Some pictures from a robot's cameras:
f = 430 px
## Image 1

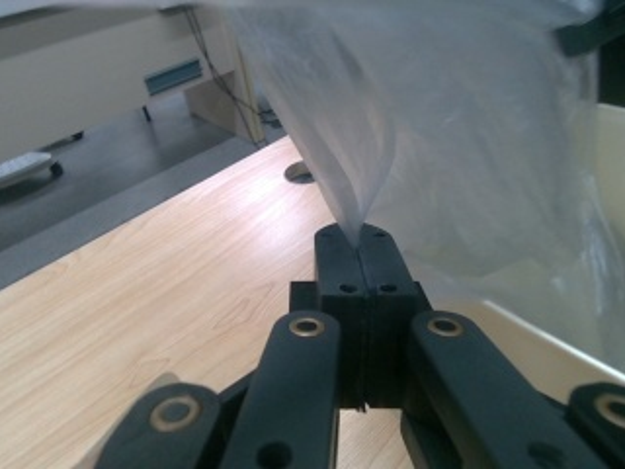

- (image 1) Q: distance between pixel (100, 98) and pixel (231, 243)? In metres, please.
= 1.175
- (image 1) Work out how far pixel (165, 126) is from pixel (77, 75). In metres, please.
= 0.778
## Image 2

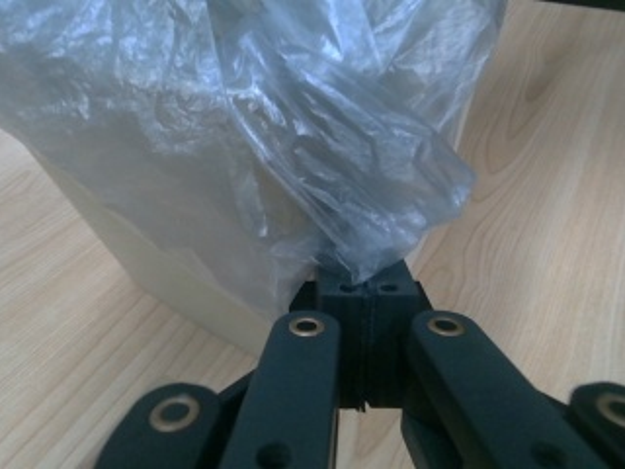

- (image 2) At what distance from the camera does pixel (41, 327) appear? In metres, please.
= 0.210
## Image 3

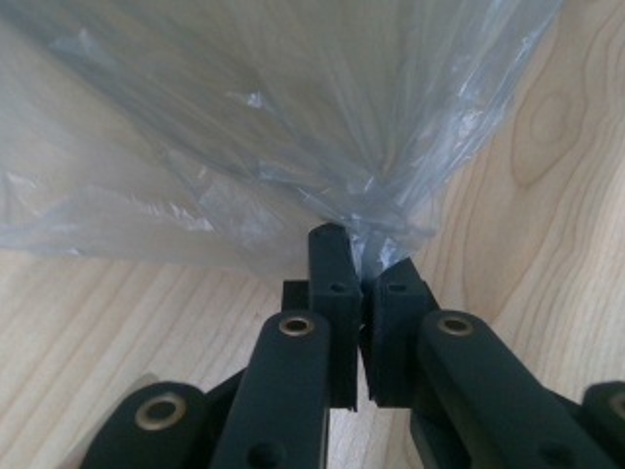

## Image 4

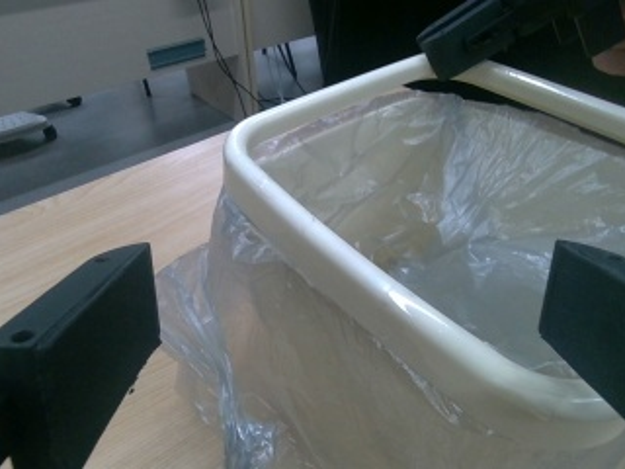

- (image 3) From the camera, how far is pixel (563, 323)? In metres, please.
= 0.127
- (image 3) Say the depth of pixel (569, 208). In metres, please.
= 0.141
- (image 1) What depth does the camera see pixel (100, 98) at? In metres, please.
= 1.314
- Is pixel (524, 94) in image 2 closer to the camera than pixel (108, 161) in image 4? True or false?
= true
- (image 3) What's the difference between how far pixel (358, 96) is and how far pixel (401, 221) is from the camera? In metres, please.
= 0.023
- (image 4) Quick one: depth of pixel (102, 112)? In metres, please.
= 1.931
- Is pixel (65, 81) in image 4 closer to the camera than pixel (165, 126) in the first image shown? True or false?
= true
